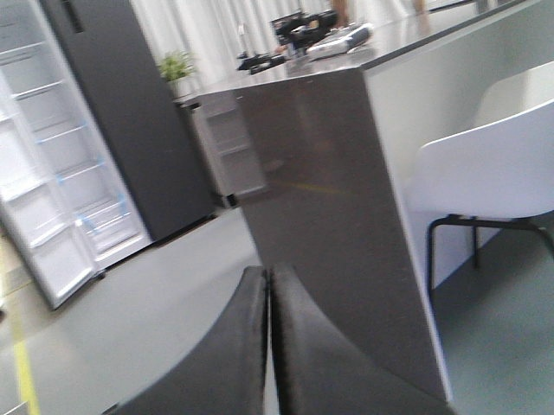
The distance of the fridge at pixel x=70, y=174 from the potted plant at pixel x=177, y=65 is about 1.07 meters.
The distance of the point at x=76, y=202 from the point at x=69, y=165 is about 0.27 meters.
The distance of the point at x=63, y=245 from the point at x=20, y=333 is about 0.50 meters.
